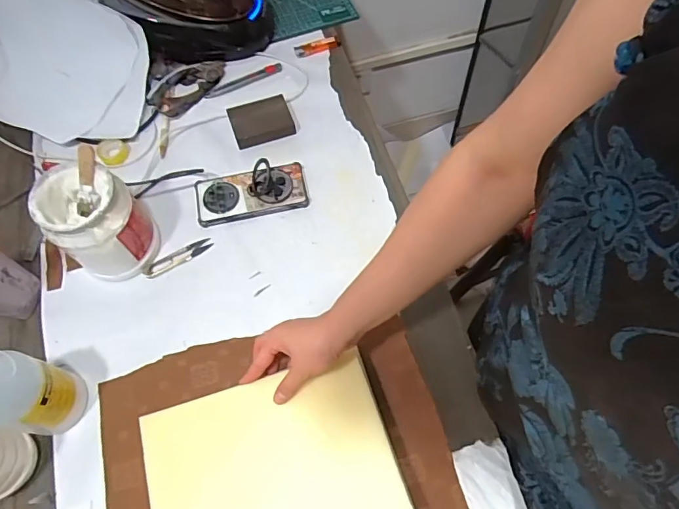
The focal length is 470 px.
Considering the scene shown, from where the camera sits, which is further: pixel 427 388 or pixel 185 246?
pixel 185 246

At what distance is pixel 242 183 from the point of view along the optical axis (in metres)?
0.763

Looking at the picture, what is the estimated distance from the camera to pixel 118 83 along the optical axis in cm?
88.4

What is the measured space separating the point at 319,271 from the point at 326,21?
0.596 metres

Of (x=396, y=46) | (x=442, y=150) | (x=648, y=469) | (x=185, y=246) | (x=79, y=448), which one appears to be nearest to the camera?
(x=648, y=469)

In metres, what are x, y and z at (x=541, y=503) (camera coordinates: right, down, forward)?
(0.205, 0.252, 0.478)

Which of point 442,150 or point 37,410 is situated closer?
point 37,410

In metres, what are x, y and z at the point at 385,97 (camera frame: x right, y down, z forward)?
(0.163, -0.553, 1.665)

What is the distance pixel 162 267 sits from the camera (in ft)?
2.335

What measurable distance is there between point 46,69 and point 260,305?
0.666m

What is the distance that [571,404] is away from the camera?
0.279 meters

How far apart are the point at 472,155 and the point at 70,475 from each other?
0.601m

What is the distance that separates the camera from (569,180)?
24.1 cm

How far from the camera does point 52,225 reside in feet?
1.893

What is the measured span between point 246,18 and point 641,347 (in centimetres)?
92.8

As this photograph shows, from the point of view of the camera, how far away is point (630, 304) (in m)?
0.204

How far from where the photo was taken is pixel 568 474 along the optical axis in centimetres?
34.6

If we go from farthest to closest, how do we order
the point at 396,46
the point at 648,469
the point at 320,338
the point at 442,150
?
the point at 442,150 → the point at 396,46 → the point at 320,338 → the point at 648,469

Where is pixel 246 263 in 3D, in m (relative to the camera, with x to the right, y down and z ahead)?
(-0.139, 0.013, 0.709)

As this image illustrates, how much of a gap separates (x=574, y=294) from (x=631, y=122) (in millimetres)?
84

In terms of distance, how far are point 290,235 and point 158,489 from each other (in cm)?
37.9

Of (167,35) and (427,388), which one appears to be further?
(167,35)

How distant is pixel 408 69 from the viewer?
1.584 metres
